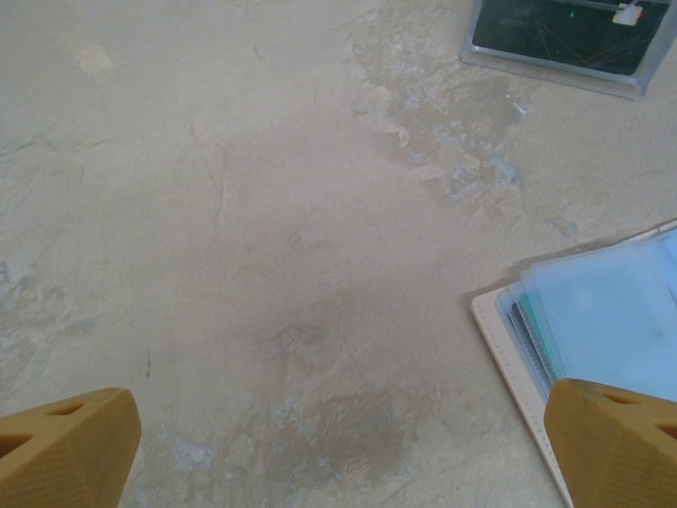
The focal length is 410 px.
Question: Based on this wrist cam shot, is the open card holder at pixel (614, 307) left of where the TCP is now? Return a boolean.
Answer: False

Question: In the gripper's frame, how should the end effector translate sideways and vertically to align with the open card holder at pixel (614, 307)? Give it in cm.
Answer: Right by 13 cm, then down by 4 cm

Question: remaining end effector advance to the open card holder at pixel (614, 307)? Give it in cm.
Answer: 9 cm

